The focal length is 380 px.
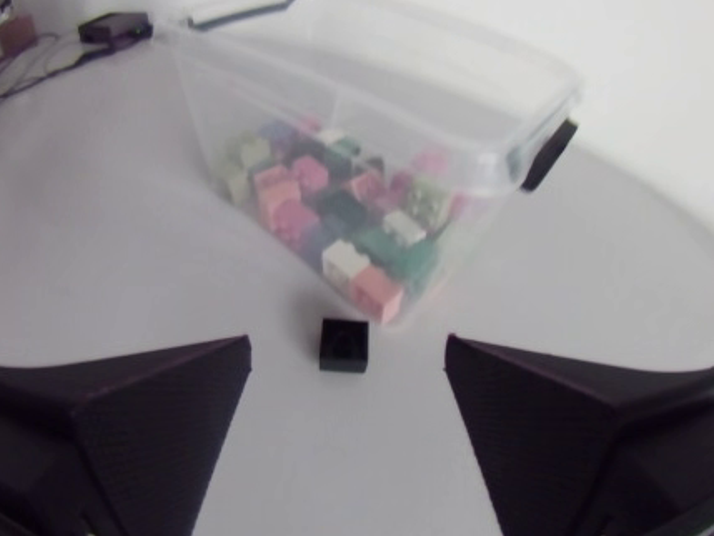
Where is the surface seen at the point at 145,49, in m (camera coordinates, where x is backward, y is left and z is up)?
(-0.643, 0.473, 0.481)

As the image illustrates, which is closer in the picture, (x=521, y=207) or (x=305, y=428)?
(x=305, y=428)

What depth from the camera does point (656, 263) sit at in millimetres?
356

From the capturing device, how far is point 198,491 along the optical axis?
0.07 meters

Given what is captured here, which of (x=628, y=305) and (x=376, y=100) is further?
(x=628, y=305)

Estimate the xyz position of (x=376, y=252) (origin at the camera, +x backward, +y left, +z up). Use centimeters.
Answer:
(-23.8, -1.3, 1.0)

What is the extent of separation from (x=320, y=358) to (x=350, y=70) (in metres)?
0.27

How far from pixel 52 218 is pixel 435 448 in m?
0.44

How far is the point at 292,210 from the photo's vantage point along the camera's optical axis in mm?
273

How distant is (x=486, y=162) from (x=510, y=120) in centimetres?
17.6

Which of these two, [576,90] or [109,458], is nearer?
[109,458]

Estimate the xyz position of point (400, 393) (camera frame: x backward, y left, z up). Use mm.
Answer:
(-252, -30, -87)

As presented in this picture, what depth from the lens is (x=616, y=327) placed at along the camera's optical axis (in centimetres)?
29.7

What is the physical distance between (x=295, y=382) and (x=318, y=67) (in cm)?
30.8

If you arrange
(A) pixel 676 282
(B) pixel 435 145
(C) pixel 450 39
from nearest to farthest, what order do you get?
1. (B) pixel 435 145
2. (C) pixel 450 39
3. (A) pixel 676 282

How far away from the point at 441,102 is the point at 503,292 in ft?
0.57

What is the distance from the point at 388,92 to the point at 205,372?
0.32 metres

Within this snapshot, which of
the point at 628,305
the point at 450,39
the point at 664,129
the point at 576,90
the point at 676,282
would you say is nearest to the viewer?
the point at 576,90

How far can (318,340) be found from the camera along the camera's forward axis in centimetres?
27.2

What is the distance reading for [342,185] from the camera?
0.20m

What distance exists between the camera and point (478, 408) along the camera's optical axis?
3.53 inches

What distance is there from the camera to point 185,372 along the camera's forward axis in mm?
71

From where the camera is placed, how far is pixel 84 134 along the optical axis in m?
0.42
